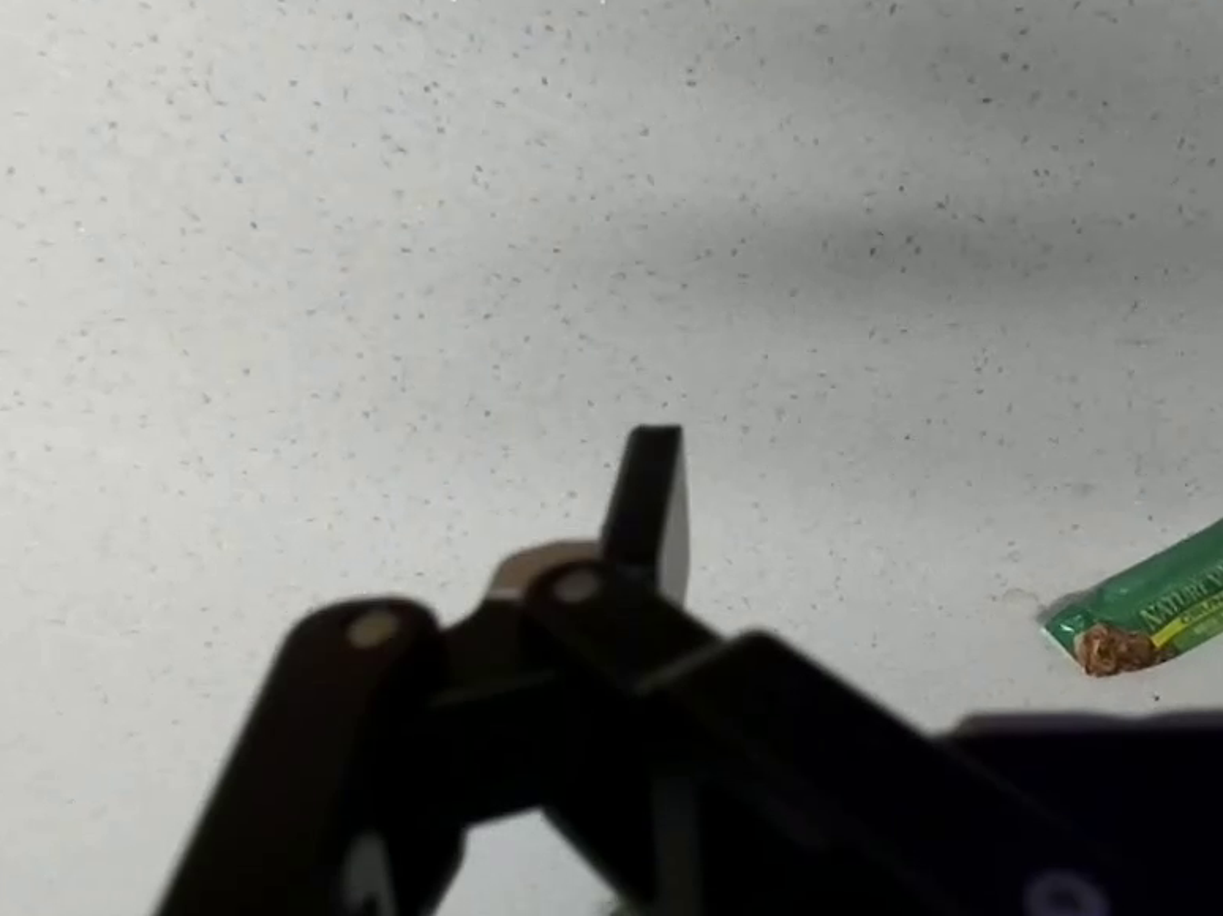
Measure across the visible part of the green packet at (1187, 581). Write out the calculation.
Actual size ≈ 4.2 cm
Opposite edges: (1169, 547), (1216, 633)
Size in the image = √((1216 − 1169)² + (633 − 547)²) = 98 px
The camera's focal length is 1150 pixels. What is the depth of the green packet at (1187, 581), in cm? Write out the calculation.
Depth = focal length × actual size ÷ size in the image = 1150 × 4.2 ÷ 98 = 49.3 cm
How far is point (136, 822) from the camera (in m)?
0.542
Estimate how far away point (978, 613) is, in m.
0.511
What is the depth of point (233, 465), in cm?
45.0
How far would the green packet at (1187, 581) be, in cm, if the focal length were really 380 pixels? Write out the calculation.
Depth = focal length × actual size ÷ size in the image = 380 × 4.2 ÷ 98 = 16.3 cm
